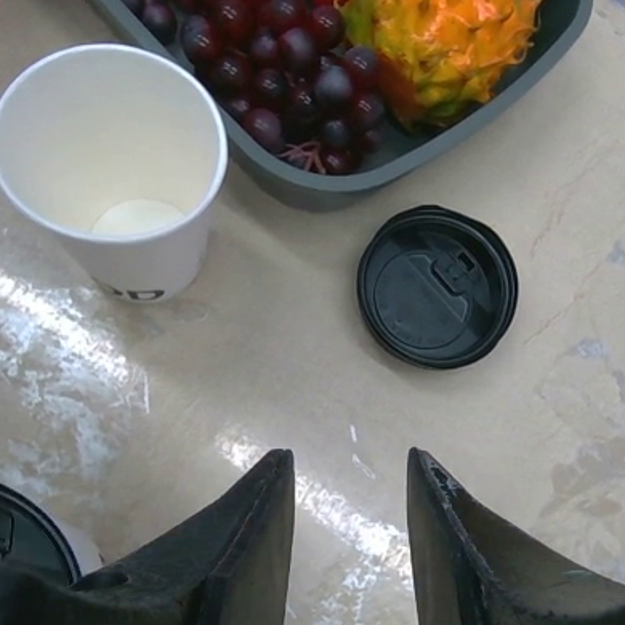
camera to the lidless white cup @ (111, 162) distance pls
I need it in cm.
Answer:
about 31.3 cm
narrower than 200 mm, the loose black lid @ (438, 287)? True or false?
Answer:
true
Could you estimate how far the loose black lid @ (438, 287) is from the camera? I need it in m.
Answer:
about 0.364 m
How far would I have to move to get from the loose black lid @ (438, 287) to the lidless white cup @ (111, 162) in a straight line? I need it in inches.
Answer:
about 7.3 in
